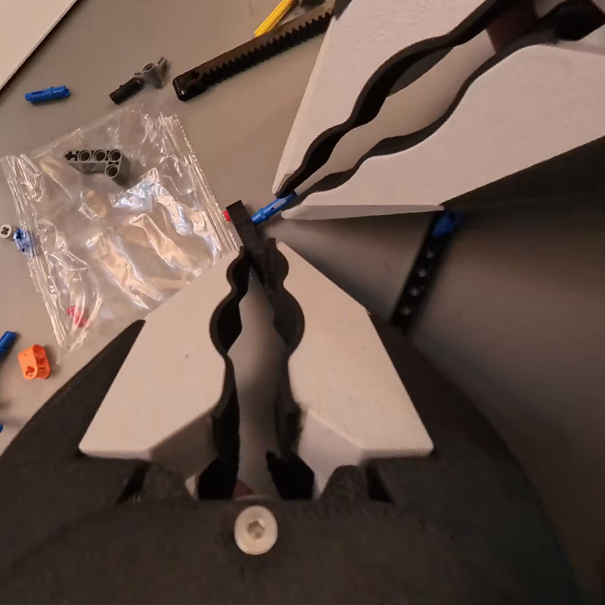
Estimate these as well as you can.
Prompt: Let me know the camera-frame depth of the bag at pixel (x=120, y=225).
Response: I'd say 157 millimetres.

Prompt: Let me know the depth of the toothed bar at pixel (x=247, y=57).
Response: I'd say 157 millimetres.

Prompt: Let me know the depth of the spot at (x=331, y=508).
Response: I'd say 54 millimetres.

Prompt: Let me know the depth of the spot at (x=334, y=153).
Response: I'd say 154 millimetres.

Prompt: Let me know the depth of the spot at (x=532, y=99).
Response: I'd say 83 millimetres.

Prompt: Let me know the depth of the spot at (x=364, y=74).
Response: I'd say 96 millimetres.

